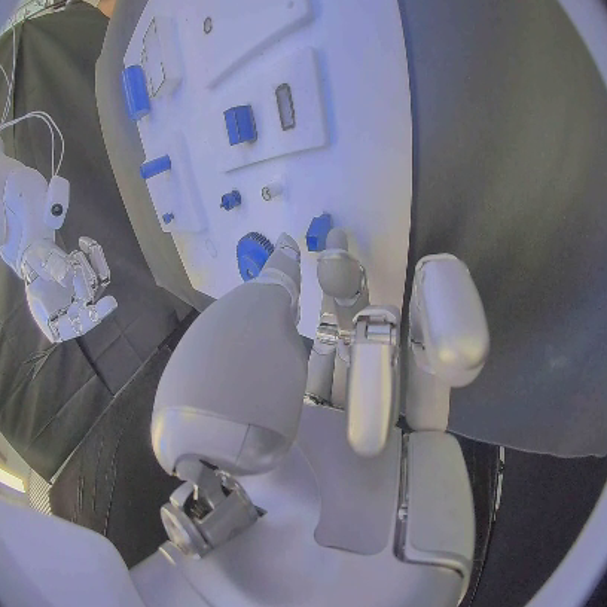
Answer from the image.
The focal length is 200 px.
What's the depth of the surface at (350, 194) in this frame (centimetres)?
Estimated at 13 centimetres.
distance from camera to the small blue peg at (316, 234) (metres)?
Close to 0.13 metres.
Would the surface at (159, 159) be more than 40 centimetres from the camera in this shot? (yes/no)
No
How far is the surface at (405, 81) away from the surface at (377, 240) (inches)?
Looks like 3 inches.
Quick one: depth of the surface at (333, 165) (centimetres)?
It's roughly 12 centimetres from the lens.
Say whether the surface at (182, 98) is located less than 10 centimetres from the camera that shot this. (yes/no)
No
